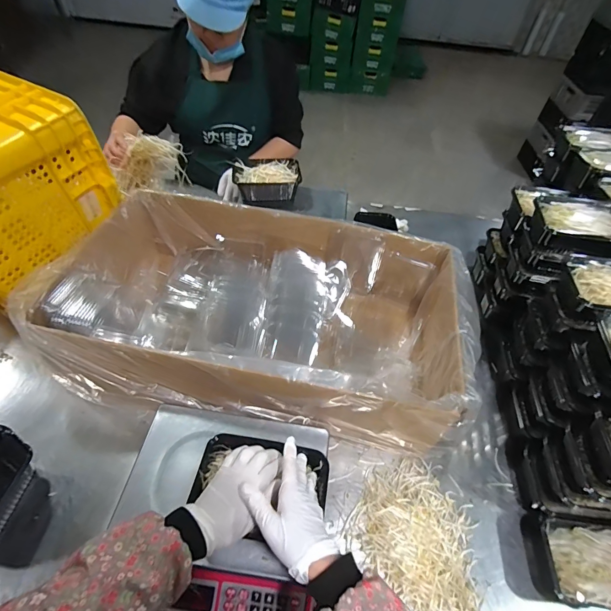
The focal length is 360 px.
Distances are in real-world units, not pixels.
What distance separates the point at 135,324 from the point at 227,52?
751 millimetres

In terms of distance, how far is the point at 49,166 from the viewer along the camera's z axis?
675mm

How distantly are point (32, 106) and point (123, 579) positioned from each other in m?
0.775

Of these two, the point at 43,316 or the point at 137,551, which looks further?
the point at 43,316

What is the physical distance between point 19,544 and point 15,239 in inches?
20.36

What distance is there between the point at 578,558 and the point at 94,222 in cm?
109.6

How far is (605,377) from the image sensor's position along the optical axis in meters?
0.525

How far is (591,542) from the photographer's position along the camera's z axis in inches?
21.21

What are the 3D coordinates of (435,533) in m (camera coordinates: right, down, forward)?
(0.221, 0.391, 0.574)

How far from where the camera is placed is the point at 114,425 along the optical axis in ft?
2.209

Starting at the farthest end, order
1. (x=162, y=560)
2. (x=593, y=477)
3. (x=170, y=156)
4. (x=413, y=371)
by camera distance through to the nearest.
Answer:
(x=170, y=156) → (x=413, y=371) → (x=593, y=477) → (x=162, y=560)

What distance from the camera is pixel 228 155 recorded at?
3.676 feet

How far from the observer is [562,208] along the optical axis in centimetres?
71.7

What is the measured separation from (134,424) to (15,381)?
283 millimetres

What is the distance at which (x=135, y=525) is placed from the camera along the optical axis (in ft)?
1.223

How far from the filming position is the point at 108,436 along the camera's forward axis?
2.166 feet

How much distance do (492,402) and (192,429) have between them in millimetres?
632

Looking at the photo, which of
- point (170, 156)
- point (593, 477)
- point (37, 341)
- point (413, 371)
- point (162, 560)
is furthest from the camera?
point (170, 156)

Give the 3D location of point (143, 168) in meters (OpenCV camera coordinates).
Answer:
(-0.402, -0.336, 0.923)

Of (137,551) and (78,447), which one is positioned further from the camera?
(78,447)

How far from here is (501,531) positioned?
1.953 ft

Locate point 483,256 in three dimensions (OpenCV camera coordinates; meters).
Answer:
(0.482, -0.126, 0.963)

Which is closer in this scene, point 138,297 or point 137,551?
point 137,551
